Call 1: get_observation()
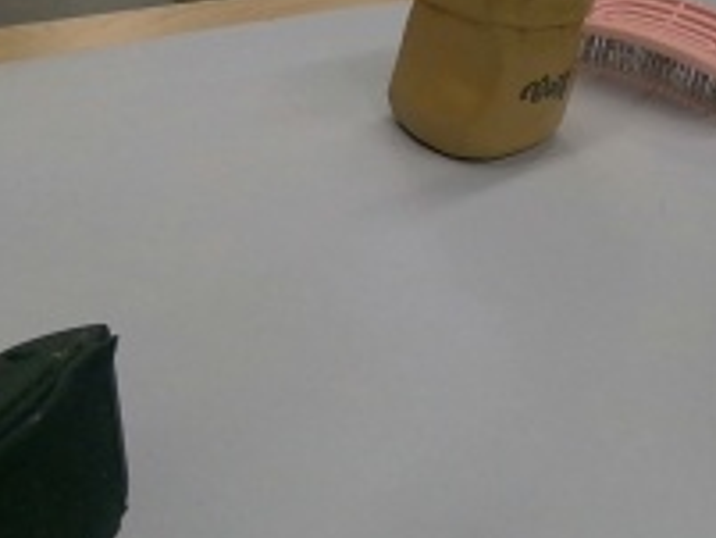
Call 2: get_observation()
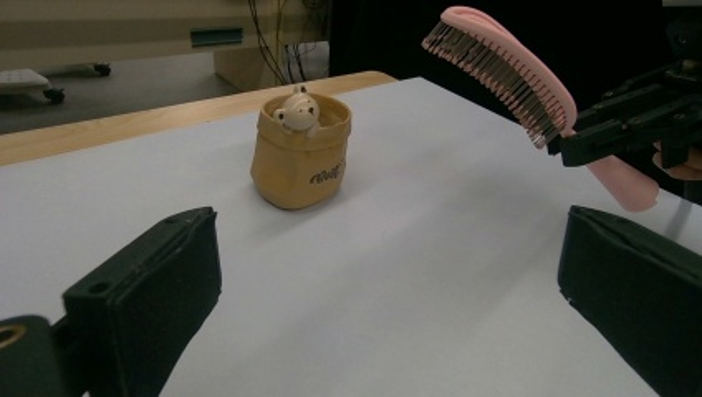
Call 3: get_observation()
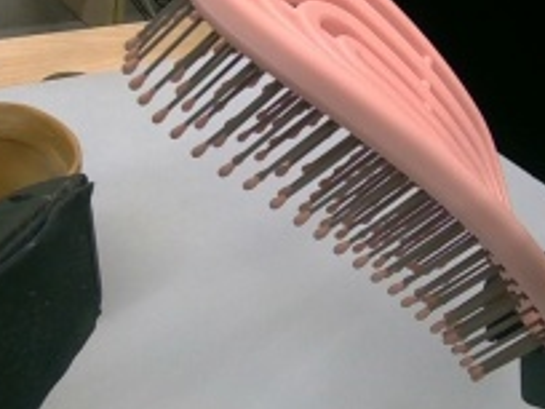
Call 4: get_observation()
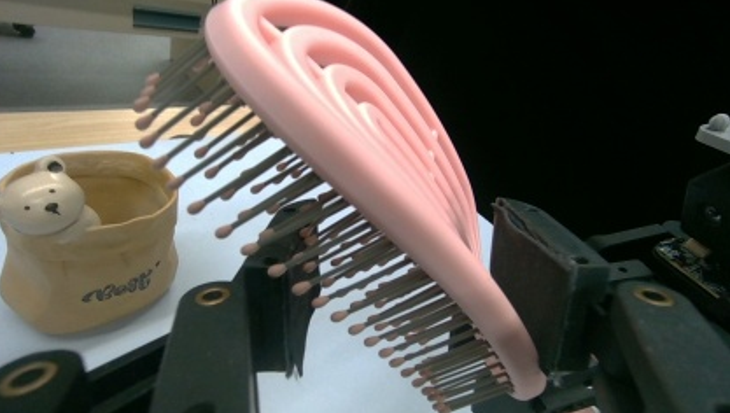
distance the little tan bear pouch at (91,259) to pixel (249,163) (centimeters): 22.1
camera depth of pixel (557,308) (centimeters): 7.4
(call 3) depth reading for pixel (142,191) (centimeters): 34.5
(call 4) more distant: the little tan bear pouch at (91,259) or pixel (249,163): pixel (249,163)
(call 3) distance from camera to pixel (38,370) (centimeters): 8.0
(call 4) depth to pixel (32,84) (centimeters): 137.8
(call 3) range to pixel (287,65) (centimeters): 8.8
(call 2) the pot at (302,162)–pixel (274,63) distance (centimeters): 152.1
